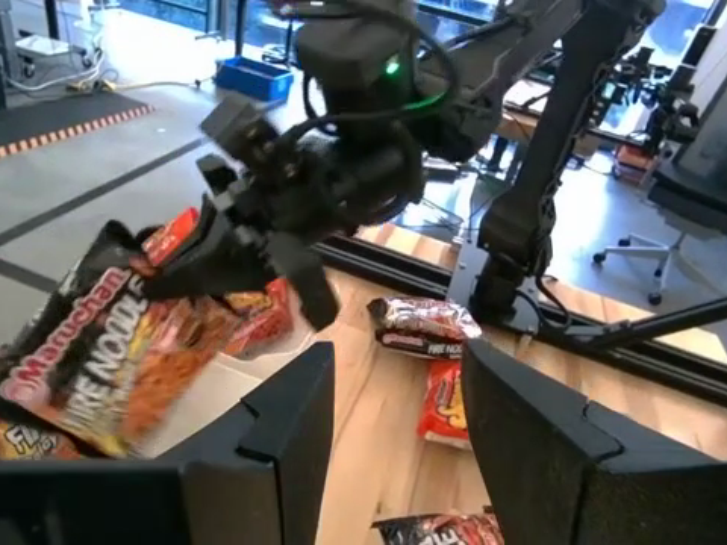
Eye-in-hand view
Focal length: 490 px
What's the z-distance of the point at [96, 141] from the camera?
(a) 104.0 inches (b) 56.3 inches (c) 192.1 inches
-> a
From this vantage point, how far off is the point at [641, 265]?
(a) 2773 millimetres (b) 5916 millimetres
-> a
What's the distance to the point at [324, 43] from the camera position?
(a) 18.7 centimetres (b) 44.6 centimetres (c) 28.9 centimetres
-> c
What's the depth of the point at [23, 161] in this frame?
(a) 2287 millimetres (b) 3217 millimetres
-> a
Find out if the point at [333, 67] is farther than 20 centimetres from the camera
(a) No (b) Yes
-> b
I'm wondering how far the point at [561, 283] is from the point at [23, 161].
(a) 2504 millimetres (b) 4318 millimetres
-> a
